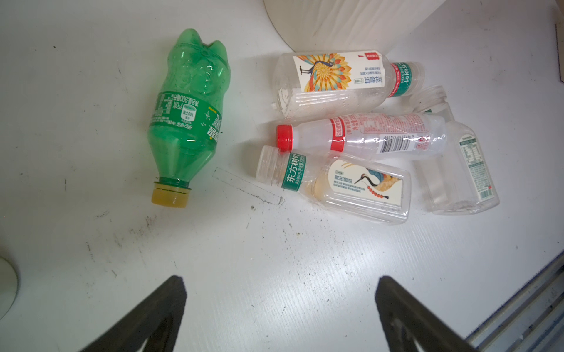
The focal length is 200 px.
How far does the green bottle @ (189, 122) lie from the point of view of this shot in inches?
6.8
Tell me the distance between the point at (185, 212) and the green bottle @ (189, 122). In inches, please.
3.8
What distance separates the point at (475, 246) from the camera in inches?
11.6
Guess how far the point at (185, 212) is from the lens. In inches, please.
8.5
